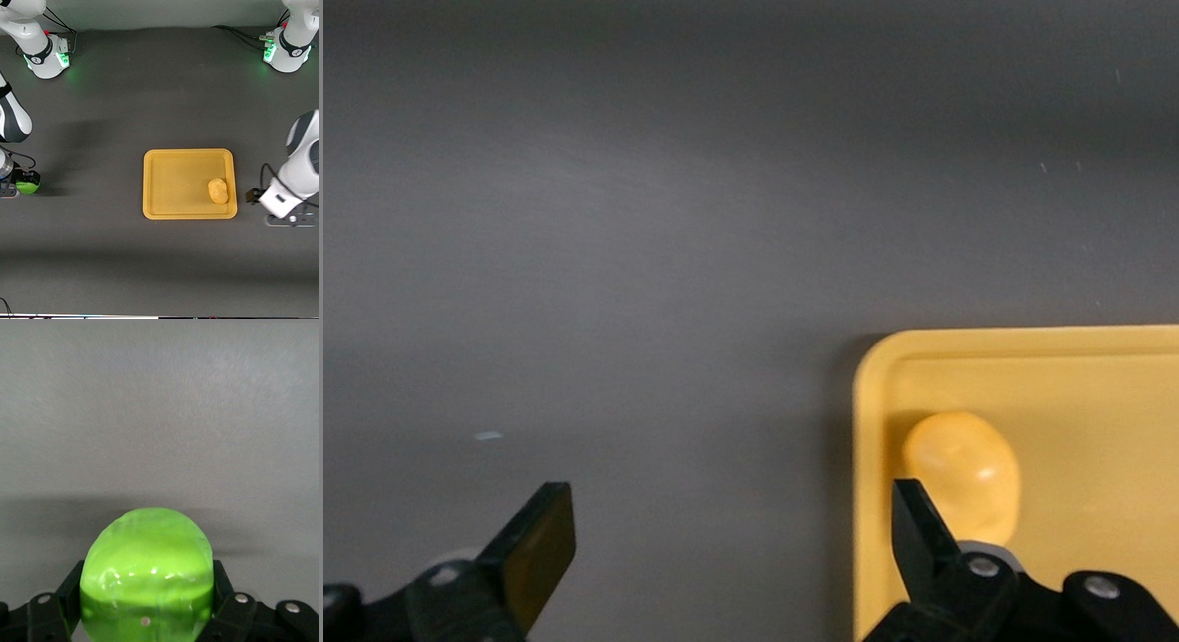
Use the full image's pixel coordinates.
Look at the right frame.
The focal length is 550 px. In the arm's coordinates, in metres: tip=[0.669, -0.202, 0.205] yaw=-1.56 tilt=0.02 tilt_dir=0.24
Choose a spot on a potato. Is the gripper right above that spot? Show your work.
Potato: pixel (960, 476)
Spot straight below the gripper: (755, 378)
Error right in the image ≈ 0.129 m
Error up in the image ≈ -0.057 m
Image right, in the arm's axes = (cos(yaw), sin(yaw)) = (cos(-1.56), sin(-1.56)) = (0.011, -1.000)
Image up, in the arm's axes = (-sin(yaw), cos(yaw)) = (1.000, 0.011)
Move = error right × image right + error up × image up = 0.129 × (0.011, -1.000) + (-0.057) × (1.000, 0.011) = (-0.056, -0.130) m
New position = tip + move = (0.669, -0.202) + (-0.056, -0.130) = (0.613, -0.332) m
Length of the move = √((-0.056)² + (-0.130)²) = 0.142 m
Lined up (within 0.02 m)? 0.142 ≥ 0.02, so no
